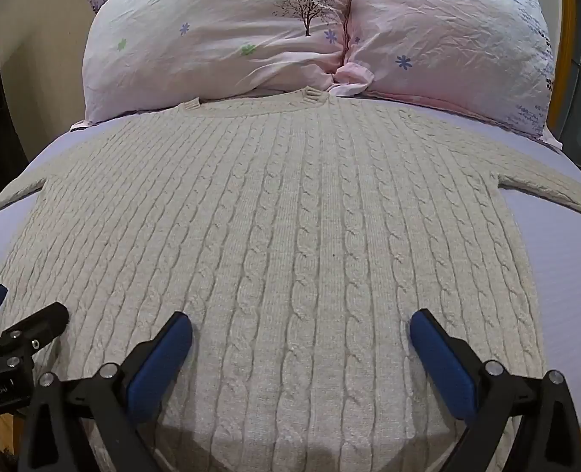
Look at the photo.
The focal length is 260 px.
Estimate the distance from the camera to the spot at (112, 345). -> From the viewpoint of this photo, the spot at (112, 345) is 10.3cm away.
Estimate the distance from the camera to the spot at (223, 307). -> From the viewpoint of this photo, the spot at (223, 307) is 12.2cm away.
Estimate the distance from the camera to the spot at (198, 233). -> From the viewpoint of this photo, the spot at (198, 233) is 15.9cm away.
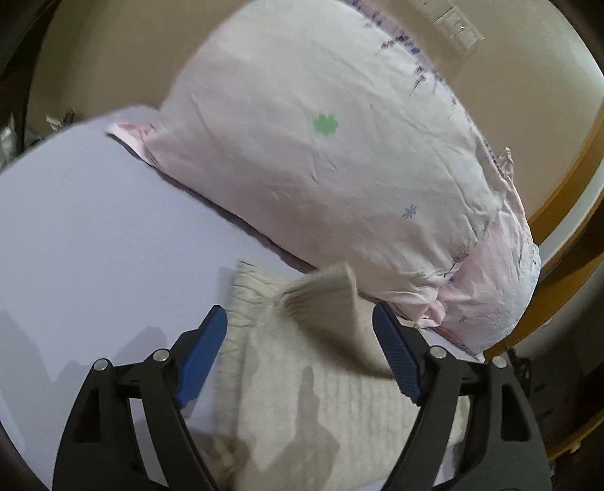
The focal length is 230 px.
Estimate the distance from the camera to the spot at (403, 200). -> From the viewpoint of this photo, the spot at (403, 200) is 23.8cm away.
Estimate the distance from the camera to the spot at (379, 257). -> From the viewpoint of this photo, the spot at (379, 257) is 27.2cm away.
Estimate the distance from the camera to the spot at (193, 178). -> From the viewpoint of this photo, the spot at (193, 178) is 21.9cm away.
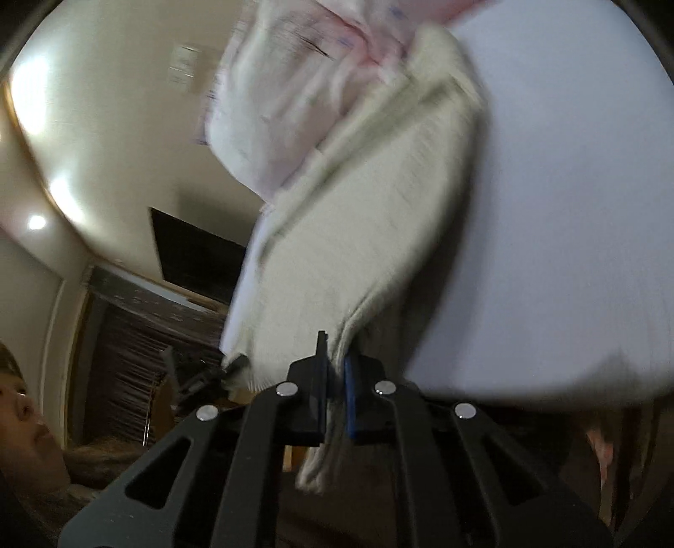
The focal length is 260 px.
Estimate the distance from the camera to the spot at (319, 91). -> From the viewpoint of this photo, the spot at (319, 91) is 38.8cm away.
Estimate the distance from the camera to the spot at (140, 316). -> From the viewpoint of this photo, the spot at (140, 316) is 262.1cm away.
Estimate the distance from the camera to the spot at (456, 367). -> From the viewpoint of this photo, the spot at (456, 367) is 10.4cm away.
